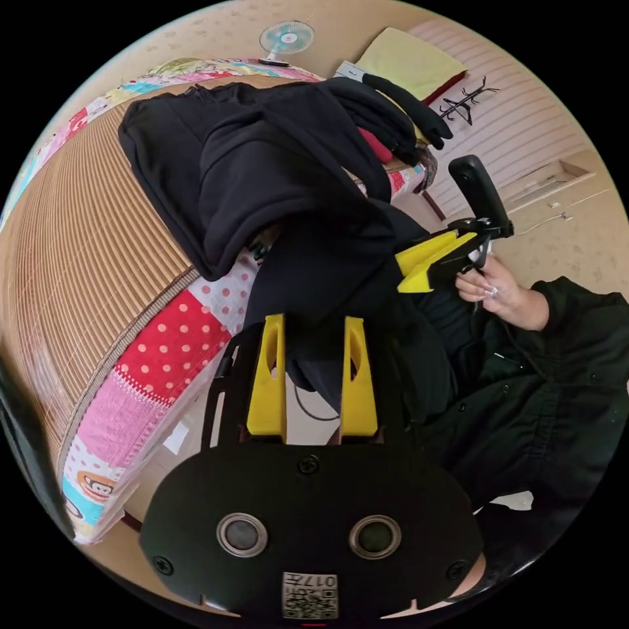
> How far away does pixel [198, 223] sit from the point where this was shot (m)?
I'd say 0.174m.
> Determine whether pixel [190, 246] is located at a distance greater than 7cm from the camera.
yes
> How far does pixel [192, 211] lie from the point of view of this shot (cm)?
Close to 17.2cm.
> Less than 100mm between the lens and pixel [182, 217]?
no
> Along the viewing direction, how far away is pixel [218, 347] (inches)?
The depth is 8.9in.
